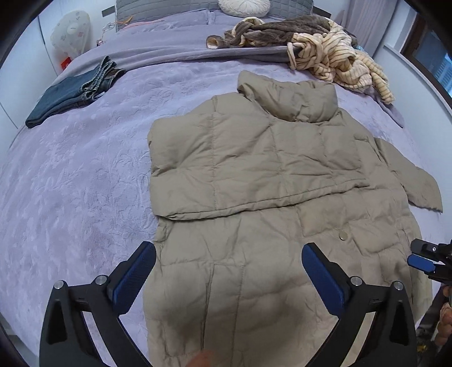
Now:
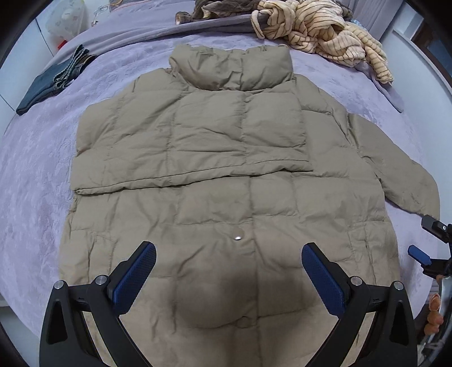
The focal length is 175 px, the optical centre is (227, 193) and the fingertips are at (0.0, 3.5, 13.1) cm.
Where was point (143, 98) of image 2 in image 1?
[236, 121]
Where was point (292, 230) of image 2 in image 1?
[370, 228]
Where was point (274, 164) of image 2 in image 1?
[351, 183]
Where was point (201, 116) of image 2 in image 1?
[296, 144]
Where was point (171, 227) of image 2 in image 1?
[301, 240]
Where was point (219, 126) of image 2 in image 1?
[315, 154]
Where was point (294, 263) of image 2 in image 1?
[376, 250]
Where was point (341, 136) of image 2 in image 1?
[376, 157]
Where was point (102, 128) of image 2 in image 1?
[195, 147]
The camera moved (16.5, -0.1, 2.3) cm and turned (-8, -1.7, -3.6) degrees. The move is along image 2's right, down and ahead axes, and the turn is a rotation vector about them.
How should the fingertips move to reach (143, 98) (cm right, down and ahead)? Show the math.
Same point in image 1: (236, 121)
Lens distortion: too large to triangulate
Depth by eye ~ 22.3 cm
Right of the camera ~ -13.4 cm
Down from the camera ~ -15.0 cm
Offset = (right, down, depth) - fingertips = (-13.4, -15.0, 22.3) - (0.0, 3.5, 13.1) = (-13.4, -18.5, 9.2) cm
Between the fingers? no
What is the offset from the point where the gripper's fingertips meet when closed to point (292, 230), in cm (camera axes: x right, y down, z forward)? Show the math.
Same point in image 1: (370, 228)
Lens distortion: too large to triangulate
Depth by eye ~ 19.1 cm
Right of the camera ~ 7.5 cm
Down from the camera ~ 4.3 cm
Offset = (right, down, depth) - fingertips = (7.5, 4.3, 19.1) - (0.0, 3.5, 13.1) = (7.5, 0.8, 6.0) cm
Between the fingers? no
